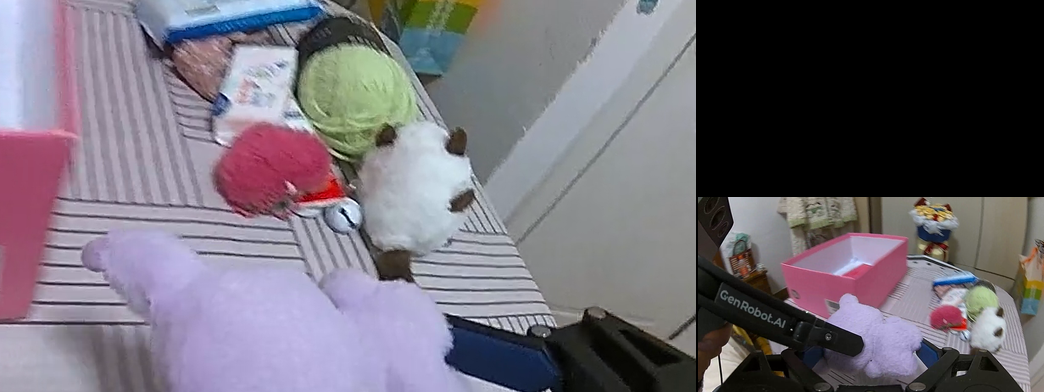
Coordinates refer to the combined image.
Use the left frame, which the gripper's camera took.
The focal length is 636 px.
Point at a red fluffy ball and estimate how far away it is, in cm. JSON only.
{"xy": [272, 163], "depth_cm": 34.9}
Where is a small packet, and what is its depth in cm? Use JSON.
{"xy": [254, 91], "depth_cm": 39.9}
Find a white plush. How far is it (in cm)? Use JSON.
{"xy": [416, 188], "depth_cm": 36.3}
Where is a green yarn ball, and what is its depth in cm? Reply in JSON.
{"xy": [357, 95], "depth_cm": 40.0}
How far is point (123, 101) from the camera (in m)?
0.386
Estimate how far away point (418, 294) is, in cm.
20.0
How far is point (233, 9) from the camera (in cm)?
42.0
